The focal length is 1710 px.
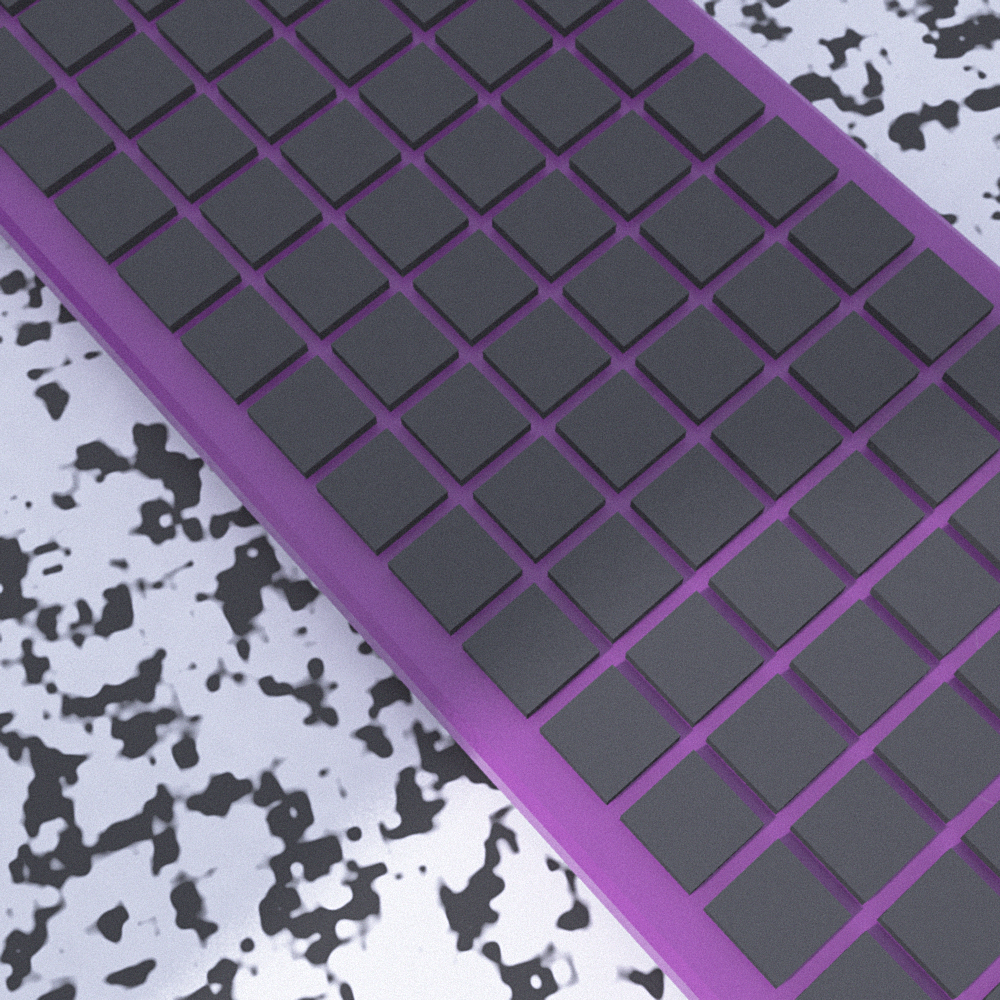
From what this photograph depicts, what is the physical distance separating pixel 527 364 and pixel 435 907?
9.4cm

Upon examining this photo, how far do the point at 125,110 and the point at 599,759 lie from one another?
0.495 feet

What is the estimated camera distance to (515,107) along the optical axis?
320mm

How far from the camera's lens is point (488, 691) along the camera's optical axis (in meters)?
0.28

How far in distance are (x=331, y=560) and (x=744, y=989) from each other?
0.10 meters

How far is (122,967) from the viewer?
280 mm

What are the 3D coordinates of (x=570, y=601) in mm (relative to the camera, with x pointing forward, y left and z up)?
(287, -12, -17)

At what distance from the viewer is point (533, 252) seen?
309 mm

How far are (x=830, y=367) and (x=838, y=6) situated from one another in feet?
0.30

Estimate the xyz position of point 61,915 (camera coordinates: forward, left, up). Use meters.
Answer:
(0.283, 0.072, -0.069)

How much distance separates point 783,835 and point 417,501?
82 mm

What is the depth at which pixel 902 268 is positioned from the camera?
12.18 inches

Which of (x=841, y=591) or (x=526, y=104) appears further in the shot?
(x=526, y=104)

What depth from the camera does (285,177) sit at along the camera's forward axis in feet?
1.03

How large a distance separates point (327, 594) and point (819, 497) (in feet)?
0.28

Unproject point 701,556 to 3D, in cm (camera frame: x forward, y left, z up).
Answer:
(28.6, -3.4, -0.9)

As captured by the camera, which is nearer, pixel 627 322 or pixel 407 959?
pixel 407 959

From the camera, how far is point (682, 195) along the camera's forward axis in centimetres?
31.2

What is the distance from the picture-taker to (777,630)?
0.923 ft

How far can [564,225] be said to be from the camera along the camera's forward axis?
0.31m
